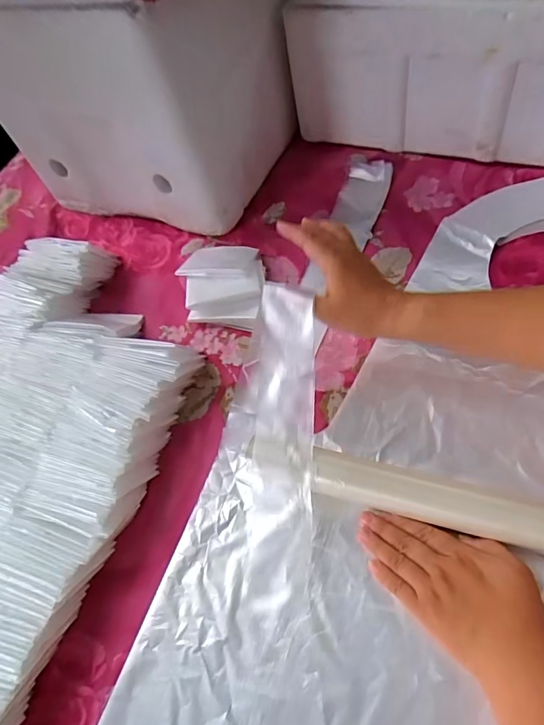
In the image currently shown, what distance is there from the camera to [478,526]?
0.316 m

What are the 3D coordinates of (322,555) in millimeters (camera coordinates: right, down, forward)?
(44, 167, 352)

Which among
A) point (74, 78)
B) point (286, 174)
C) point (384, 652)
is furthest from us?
point (286, 174)

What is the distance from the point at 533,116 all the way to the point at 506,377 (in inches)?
12.51

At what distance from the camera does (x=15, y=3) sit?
484 mm

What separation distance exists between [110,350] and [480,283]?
0.395 m

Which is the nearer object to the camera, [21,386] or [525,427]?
[525,427]

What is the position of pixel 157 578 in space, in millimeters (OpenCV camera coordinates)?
(-99, 192, 371)

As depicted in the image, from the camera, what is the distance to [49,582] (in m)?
0.353

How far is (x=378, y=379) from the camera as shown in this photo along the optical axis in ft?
1.429

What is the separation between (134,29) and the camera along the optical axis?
1.466ft

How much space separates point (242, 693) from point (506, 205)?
1.947 feet

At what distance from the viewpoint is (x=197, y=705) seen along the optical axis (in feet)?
1.000

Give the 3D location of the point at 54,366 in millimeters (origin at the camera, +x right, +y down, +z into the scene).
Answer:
(-213, 13, 476)

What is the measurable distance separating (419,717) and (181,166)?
567 millimetres

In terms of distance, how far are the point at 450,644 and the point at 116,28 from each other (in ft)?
1.860

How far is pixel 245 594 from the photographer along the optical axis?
0.345 m

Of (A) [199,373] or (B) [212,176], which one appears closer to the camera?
(A) [199,373]

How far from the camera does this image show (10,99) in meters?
0.579

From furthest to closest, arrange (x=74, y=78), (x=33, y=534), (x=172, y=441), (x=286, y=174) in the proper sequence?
(x=286, y=174), (x=74, y=78), (x=172, y=441), (x=33, y=534)

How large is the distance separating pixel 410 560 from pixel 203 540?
18.1cm

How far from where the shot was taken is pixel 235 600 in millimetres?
345

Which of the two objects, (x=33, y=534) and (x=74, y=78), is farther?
(x=74, y=78)
